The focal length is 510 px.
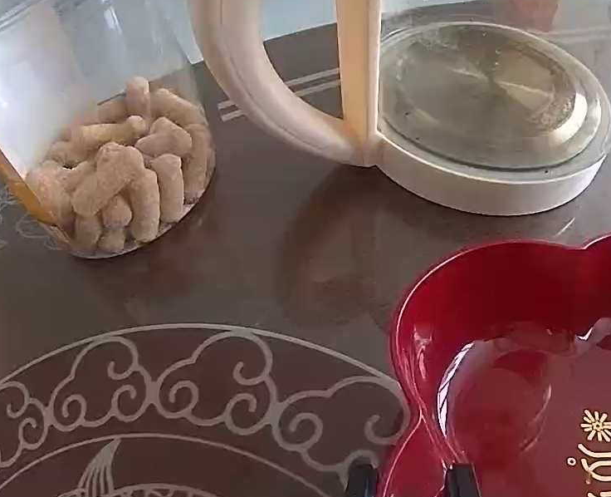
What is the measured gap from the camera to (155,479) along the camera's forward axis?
0.194 meters

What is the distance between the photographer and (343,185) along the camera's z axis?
269mm

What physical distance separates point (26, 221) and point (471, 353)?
0.907ft

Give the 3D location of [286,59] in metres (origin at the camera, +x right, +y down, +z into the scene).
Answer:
(-0.018, -0.132, 0.342)

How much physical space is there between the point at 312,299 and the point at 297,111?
0.085 m

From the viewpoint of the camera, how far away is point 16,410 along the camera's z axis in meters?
0.222

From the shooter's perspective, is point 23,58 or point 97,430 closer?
point 23,58

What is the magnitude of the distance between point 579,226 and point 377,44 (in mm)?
139

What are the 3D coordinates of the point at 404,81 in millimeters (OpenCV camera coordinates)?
(46, -85, 246)

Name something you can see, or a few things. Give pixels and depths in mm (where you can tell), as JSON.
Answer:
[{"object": "cream handle", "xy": [359, 27], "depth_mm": 198}, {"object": "dark glass-topped table", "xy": [271, 278]}]

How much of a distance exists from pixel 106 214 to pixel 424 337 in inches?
6.47

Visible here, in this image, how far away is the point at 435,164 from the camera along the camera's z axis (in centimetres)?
23.4

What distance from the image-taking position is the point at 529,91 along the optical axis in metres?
0.236

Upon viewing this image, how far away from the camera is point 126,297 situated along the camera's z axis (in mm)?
248

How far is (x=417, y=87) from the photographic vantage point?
24.4 cm

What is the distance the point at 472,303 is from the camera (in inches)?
6.37

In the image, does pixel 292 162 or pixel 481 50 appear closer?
pixel 481 50

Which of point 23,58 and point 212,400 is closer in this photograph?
point 23,58
